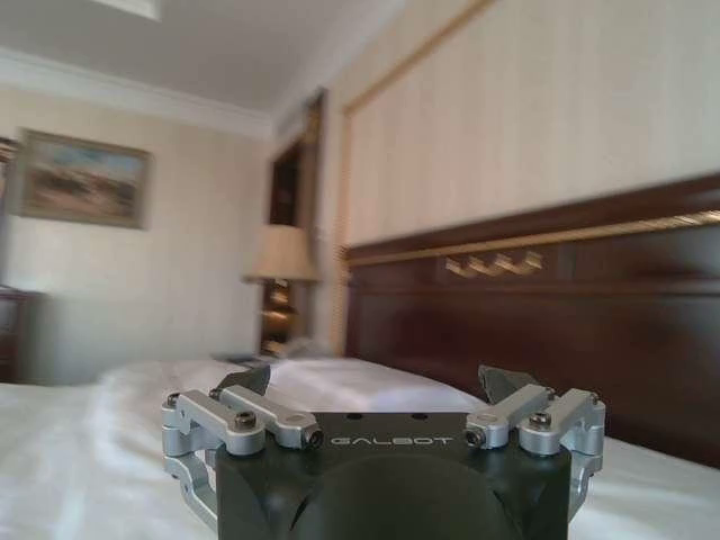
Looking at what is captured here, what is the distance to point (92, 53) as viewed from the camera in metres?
2.894

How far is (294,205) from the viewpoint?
3.650 m

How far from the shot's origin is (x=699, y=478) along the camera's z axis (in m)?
0.666

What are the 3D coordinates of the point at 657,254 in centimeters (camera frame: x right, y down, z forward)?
(59.8, -3.8, 86.4)

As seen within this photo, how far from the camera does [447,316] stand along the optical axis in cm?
143.7

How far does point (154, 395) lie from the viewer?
101.5 centimetres

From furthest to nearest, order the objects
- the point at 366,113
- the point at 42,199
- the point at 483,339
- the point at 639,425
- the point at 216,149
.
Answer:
the point at 216,149 > the point at 42,199 > the point at 366,113 > the point at 483,339 > the point at 639,425

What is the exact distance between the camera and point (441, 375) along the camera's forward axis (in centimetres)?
144.0

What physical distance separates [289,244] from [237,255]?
4.488 ft

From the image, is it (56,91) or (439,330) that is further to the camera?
(56,91)

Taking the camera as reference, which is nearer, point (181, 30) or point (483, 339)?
point (483, 339)

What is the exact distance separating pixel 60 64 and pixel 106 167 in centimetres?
74.4

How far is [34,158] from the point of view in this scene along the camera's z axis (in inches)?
117.78

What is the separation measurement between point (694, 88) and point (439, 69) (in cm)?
95.1

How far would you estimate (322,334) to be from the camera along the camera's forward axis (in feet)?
7.964

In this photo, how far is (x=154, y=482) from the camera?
558 mm

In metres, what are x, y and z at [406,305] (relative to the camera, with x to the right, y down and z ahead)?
(0.193, 0.119, 1.657)

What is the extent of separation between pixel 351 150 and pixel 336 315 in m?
0.864

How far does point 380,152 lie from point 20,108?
2.643 meters

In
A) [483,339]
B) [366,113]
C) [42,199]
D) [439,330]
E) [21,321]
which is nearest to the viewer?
[483,339]

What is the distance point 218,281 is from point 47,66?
6.262ft

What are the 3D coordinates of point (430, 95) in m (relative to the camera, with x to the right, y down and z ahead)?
(0.289, -0.689, 1.690)

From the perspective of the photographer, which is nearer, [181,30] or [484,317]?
[484,317]
